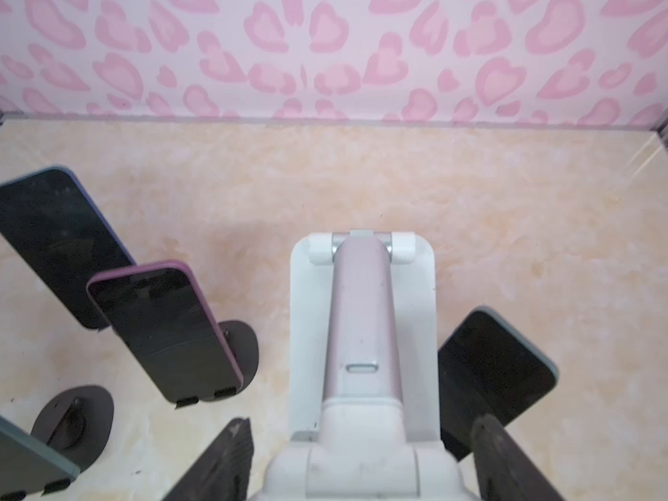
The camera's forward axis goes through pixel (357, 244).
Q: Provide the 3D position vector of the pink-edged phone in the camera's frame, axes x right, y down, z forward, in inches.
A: -6.2, 1.4, 9.6
